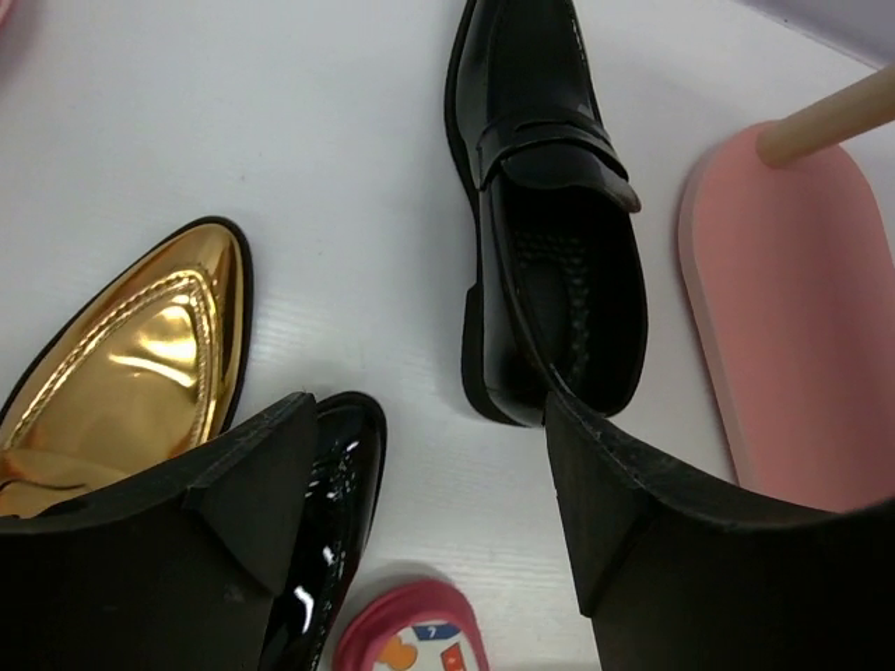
If someone said the pink flip-flop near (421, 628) is to the right of the shiny gold loafer near (137, 380) in this photo, would they be right?
yes
In a photo editor, should I drag the black loafer near (557, 297) left or right to bring it horizontally closer to the pink flip-flop?
left
Are both of these false from the camera's view: 'the shiny gold loafer near (137, 380) is left of the gripper' and 'the gripper is right of the shiny gold loafer near (137, 380)'?
no
Rotating the picture 90 degrees counterclockwise, which would sit farther right, the pink flip-flop or the shiny gold loafer near (137, 380)?
the pink flip-flop
